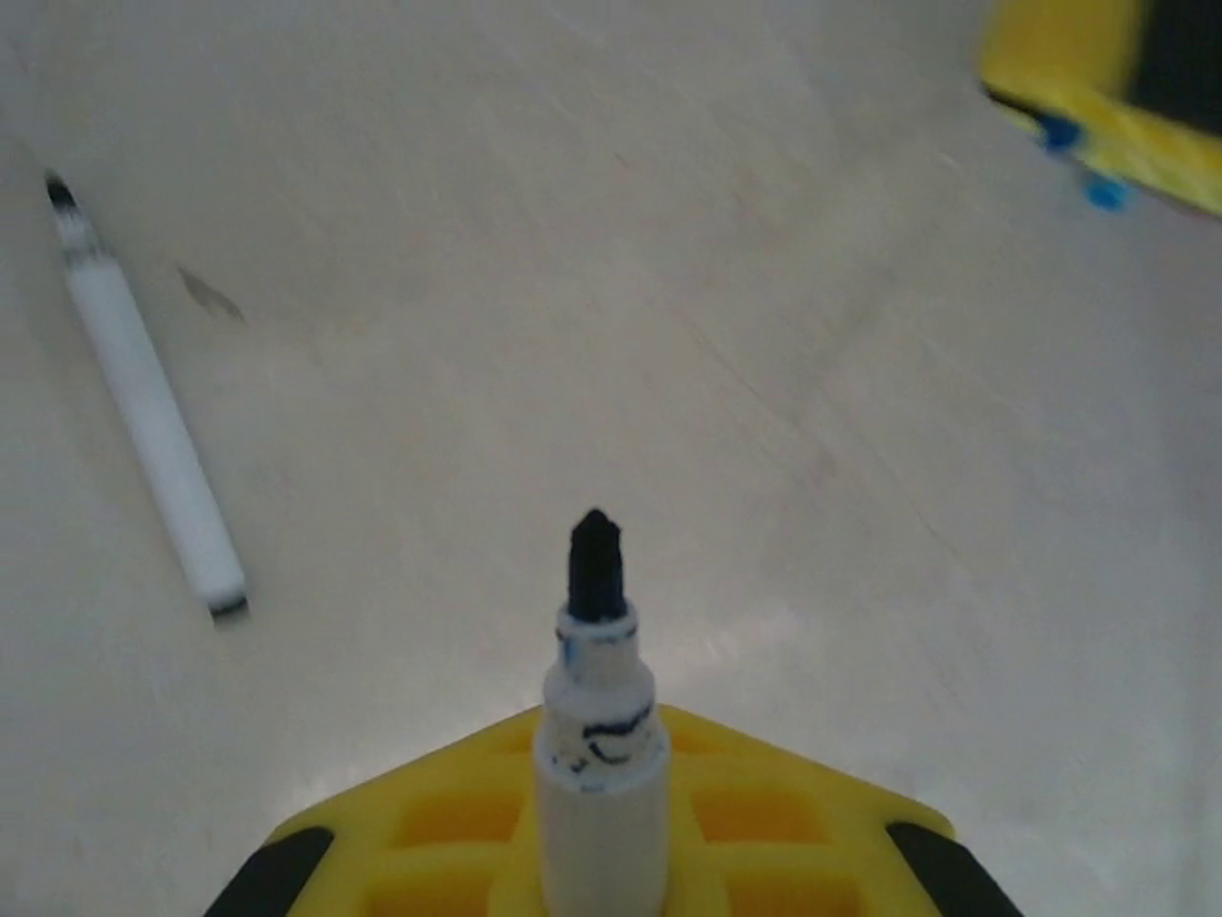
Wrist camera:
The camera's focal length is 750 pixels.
Operator: What does the uncapped white pen located at [149, 411] measure lengthwise (centimetres)?
Robot: 9.0
Operator: Find the depth of the white marker pen located at [604, 671]. Use centimetres.
Robot: 5.3
Operator: What distance is there between the uncapped white pen located at [149, 411] and the white marker pen located at [604, 671] (centimetres)?
Robot: 12.9
